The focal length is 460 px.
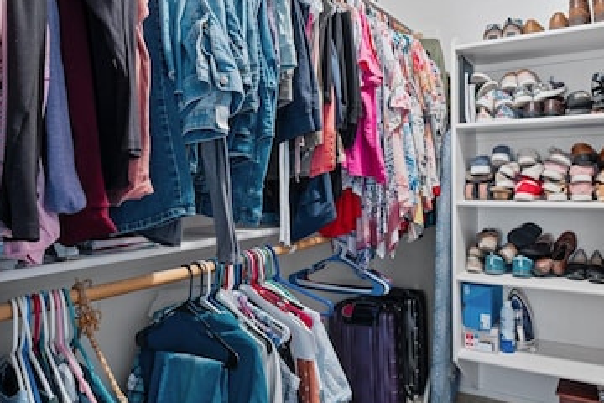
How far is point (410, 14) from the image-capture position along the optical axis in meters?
2.70

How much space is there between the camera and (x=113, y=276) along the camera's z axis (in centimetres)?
139

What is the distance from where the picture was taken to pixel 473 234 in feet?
7.94

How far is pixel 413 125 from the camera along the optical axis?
1.92m

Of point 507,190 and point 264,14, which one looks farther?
point 507,190

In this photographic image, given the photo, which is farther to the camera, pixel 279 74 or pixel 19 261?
pixel 279 74

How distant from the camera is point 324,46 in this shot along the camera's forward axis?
1365mm

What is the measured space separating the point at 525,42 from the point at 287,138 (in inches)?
58.8

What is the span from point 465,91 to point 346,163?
3.62 ft

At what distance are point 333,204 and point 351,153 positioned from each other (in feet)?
0.61

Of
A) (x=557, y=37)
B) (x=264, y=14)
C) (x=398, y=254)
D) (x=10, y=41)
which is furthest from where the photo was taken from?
(x=398, y=254)

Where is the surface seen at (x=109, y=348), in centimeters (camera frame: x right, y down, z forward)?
(-54, 42, 138)

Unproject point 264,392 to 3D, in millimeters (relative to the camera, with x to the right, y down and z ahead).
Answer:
(-81, 437, 1078)

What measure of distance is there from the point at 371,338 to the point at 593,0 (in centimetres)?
192

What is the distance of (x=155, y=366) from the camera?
118cm

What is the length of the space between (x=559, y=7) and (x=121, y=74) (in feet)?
7.74

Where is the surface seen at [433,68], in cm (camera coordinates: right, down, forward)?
(68, -69, 225)

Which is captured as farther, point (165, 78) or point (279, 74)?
point (279, 74)

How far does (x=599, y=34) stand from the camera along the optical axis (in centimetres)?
192

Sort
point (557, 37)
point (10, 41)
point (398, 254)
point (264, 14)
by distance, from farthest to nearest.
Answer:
point (398, 254) > point (557, 37) > point (264, 14) > point (10, 41)

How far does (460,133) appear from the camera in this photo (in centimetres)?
223

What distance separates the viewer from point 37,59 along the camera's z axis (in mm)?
657

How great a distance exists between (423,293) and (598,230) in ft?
3.19
